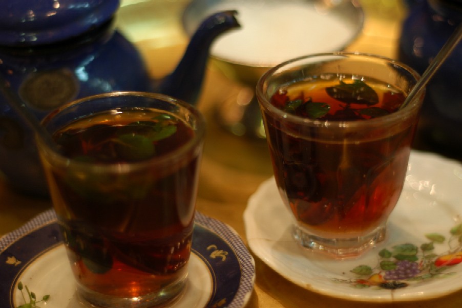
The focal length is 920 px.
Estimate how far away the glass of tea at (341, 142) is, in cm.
41.1
